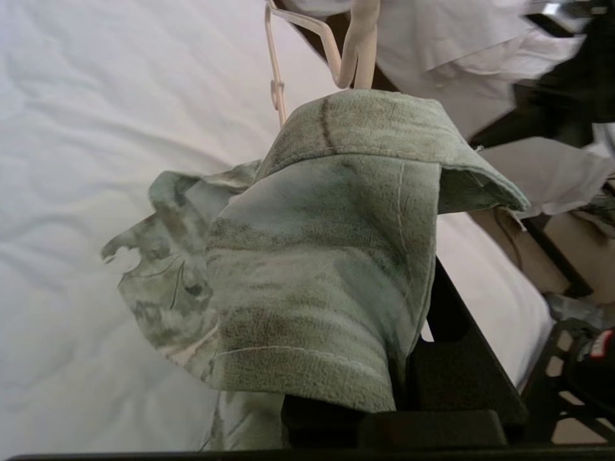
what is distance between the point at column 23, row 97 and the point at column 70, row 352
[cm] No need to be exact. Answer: 29 cm.
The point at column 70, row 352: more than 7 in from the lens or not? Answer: Yes.
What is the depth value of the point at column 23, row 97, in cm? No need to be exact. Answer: 48 cm.
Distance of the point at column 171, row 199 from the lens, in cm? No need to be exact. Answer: 47 cm.
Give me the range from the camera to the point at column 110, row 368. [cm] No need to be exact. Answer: 39 cm.
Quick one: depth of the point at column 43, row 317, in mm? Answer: 397 mm.
